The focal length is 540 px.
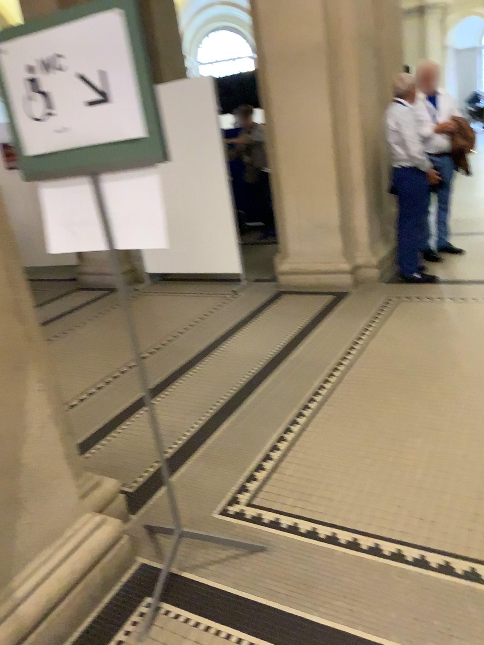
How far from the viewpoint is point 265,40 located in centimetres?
433

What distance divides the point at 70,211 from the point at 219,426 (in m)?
1.59

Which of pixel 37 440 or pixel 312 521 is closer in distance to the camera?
pixel 37 440

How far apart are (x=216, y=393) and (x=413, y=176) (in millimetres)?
2485

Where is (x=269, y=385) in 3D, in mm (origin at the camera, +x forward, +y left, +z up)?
(3209, -160, -388)

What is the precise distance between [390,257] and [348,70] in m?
1.65

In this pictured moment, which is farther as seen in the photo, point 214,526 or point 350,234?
point 350,234

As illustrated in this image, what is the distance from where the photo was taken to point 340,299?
4473mm

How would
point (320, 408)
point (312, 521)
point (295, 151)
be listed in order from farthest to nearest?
point (295, 151) → point (320, 408) → point (312, 521)

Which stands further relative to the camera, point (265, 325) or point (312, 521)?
point (265, 325)

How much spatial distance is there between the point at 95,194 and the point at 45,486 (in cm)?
95

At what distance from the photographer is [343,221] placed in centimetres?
470

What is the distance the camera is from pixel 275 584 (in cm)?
183

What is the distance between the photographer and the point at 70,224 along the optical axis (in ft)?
5.29

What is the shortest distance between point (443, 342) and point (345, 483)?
4.96ft

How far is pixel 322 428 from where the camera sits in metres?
2.69

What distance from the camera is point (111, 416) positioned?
3.13 m

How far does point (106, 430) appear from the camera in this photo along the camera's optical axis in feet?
9.71

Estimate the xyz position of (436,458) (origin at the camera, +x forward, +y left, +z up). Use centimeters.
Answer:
(233, -84, -60)

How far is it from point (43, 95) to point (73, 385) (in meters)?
2.44

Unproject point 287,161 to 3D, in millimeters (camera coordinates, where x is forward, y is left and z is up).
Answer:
(4594, -380, 1364)

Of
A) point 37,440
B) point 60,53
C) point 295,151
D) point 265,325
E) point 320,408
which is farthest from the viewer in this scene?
point 295,151

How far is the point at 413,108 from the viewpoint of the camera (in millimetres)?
4230
